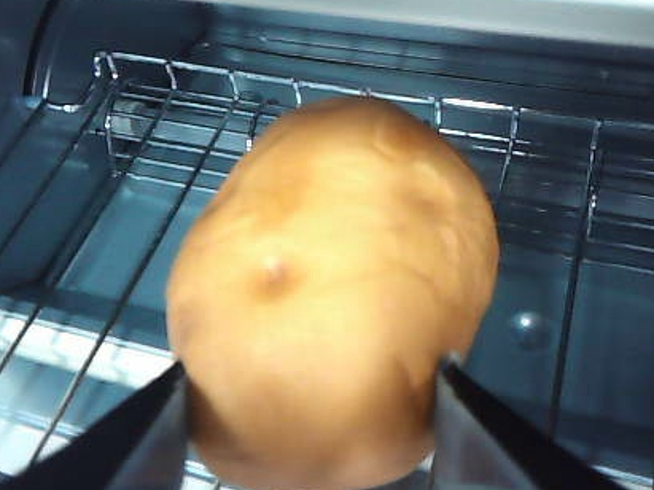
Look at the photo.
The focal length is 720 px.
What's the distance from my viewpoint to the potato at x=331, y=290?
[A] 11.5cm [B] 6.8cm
[A]
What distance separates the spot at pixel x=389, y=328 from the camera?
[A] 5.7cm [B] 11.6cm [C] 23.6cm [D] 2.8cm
[B]
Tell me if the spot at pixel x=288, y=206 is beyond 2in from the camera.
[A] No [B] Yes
[B]
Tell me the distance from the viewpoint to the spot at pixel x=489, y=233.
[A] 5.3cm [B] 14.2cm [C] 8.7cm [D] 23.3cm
[B]
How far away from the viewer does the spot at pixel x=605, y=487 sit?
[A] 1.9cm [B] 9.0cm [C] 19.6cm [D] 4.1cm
[B]
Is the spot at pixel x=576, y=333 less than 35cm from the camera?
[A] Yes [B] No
[A]
